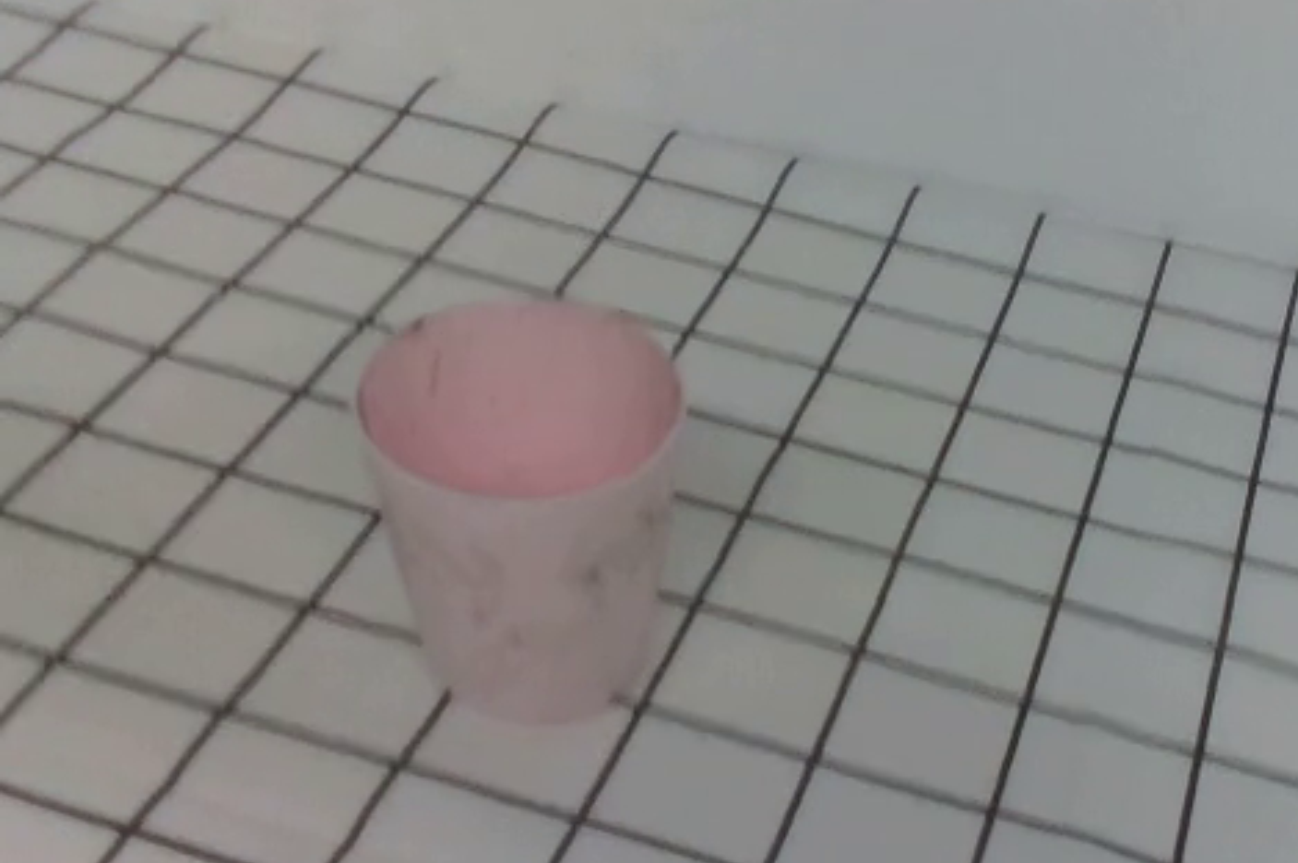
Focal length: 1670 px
Can I get the width of the pale pink cup, in centimeters? Number only.
6.3
How far does the pale pink cup extend at its longest, in centimeters? Number only.
10.4
what depth is the pale pink cup at
Report lengths in centimeters. Number only.
42.2
